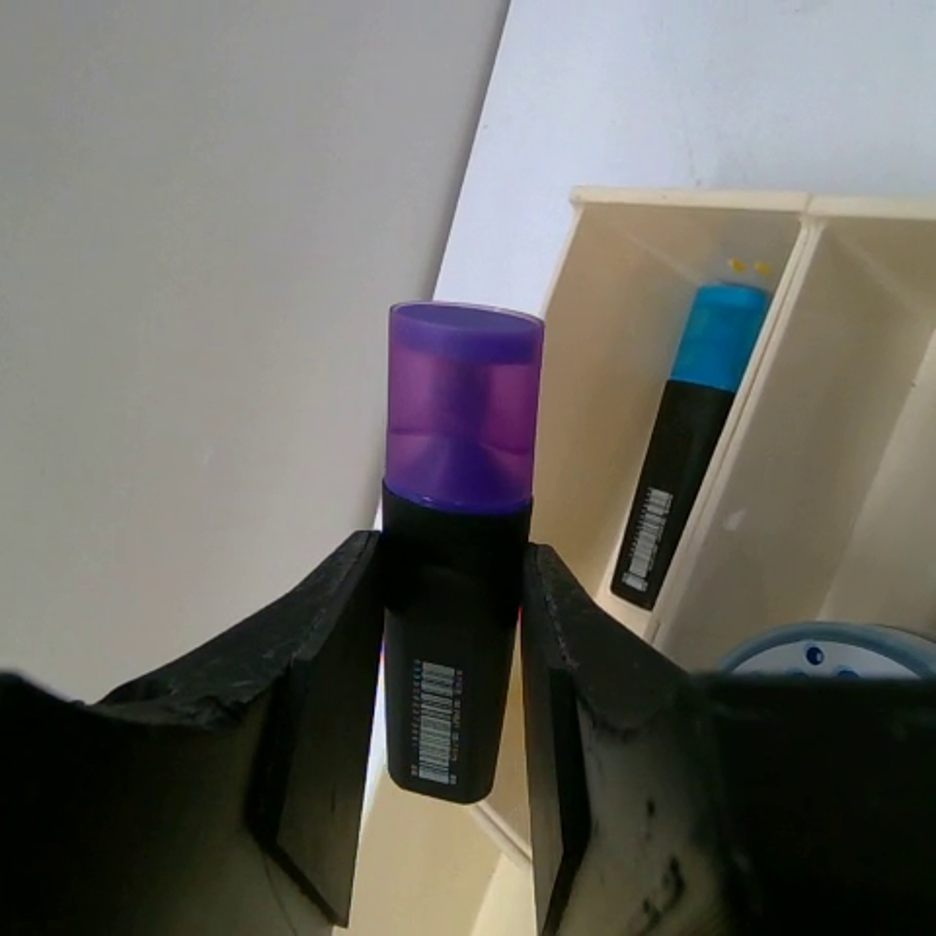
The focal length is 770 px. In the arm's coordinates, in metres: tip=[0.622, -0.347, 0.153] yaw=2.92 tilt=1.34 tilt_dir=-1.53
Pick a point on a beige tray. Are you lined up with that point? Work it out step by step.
Beige tray: at (780, 381)
Going straight down, the gripper lands at: (765, 624)
Error right in the picture ≈ 0.043 m
Error up in the picture ≈ 0.043 m
Picture right, in the arm's axes = (cos(yaw), sin(yaw)) = (cos(2.92), sin(2.92)) = (-0.976, 0.220)
Picture up, in the arm's axes = (-sin(yaw), cos(yaw)) = (-0.220, -0.976)
Move = error right × picture right + error up × picture up = 0.043 × (-0.976, 0.220) + 0.043 × (-0.220, -0.976) = (-0.051, -0.033) m
Goal = tip + move = (0.622, -0.347) + (-0.051, -0.033) = (0.571, -0.380) m
Length of the move = √((-0.051)² + (-0.033)²) = 0.061 m
Lined up (within 0.02 m)? 0.061 ≥ 0.02, so no
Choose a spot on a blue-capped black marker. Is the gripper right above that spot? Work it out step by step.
Blue-capped black marker: at (685, 453)
Going straight down, the gripper lands at: (765, 624)
Error right in the picture ≈ -0.011 m
Error up in the picture ≈ 0.053 m
Picture right, in the arm's axes = (cos(yaw), sin(yaw)) = (cos(2.92), sin(2.92)) = (-0.976, 0.220)
Picture up, in the arm's axes = (-sin(yaw), cos(yaw)) = (-0.220, -0.976)
Move = error right × picture right + error up × picture up = -0.011 × (-0.976, 0.220) + 0.053 × (-0.220, -0.976) = (-0.001, -0.054) m
Goal = tip + move = (0.622, -0.347) + (-0.001, -0.054) = (0.621, -0.401) m
Length of the move = √((-0.001)² + (-0.054)²) = 0.054 m
Lined up (within 0.02 m)? 0.054 ≥ 0.02, so no
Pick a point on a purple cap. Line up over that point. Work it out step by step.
Purple cap: at (461, 498)
Going straight down, the gripper lands at: (765, 624)
Error right in the picture ≈ 0.021 m (measured in the arm's xy plane; from this camera angle, the point appears left of the landing spot)
Error up in the picture ≈ 0.005 m
Picture right, in the arm's axes = (cos(yaw), sin(yaw)) = (cos(2.92), sin(2.92)) = (-0.976, 0.220)
Picture up, in the arm's axes = (-sin(yaw), cos(yaw)) = (-0.220, -0.976)
Move = error right × picture right + error up × picture up = 0.021 × (-0.976, 0.220) + 0.005 × (-0.220, -0.976) = (-0.022, 0.000) m
Goal = tip + move = (0.622, -0.347) + (-0.022, 0.000) = (0.600, -0.347) m
Length of the move = √((-0.022)² + 0.000²) = 0.022 m
Lined up before moving (within 0.02 m)? 0.022 ≥ 0.02, so no
